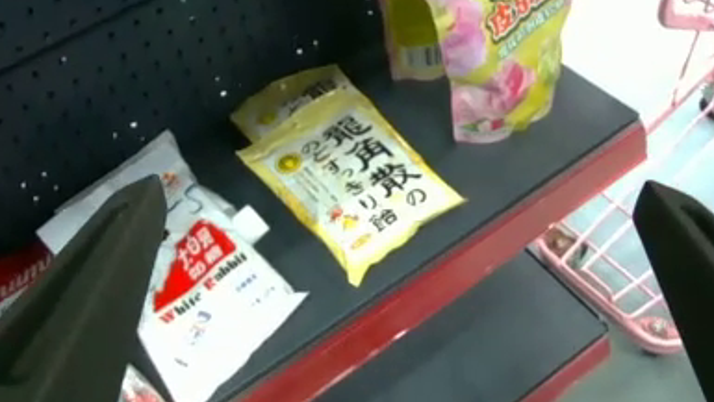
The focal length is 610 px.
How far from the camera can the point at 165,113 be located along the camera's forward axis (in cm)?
64.7

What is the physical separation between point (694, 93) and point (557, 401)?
698mm

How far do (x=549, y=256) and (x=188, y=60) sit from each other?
0.611m

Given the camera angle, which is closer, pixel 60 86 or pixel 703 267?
pixel 703 267

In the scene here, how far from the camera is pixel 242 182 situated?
617 mm

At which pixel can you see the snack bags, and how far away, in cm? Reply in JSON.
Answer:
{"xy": [497, 12], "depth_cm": 53.5}

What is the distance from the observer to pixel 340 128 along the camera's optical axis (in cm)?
61.8

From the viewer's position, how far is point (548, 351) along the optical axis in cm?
88.6

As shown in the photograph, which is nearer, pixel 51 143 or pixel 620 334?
pixel 51 143

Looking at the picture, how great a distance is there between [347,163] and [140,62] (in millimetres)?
224

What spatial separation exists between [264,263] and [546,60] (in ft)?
1.071

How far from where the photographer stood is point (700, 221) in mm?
112

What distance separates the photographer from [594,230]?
1.084 m

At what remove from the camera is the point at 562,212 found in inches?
23.98

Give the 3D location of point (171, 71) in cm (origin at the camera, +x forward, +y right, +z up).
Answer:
(62.2, -18.6, 12.9)

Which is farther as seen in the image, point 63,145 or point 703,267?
point 63,145

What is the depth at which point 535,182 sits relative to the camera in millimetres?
589

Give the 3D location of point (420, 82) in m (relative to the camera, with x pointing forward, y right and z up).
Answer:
(0.684, 0.070, 0.129)
